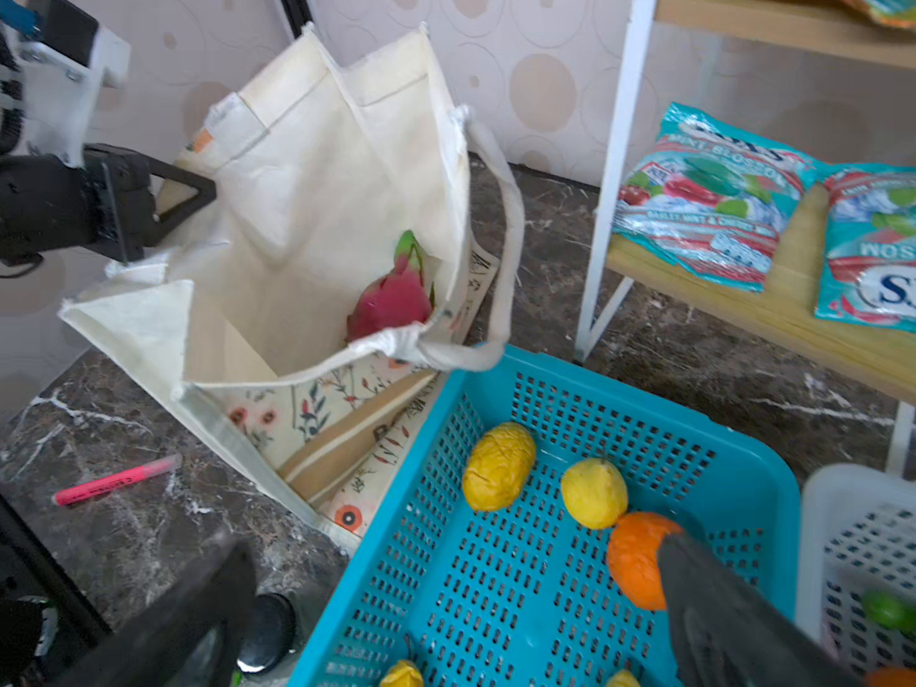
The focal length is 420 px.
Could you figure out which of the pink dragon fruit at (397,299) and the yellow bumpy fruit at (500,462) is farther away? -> pink dragon fruit
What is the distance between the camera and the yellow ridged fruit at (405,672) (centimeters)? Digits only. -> 31.6
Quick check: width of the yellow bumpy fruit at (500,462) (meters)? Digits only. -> 0.053
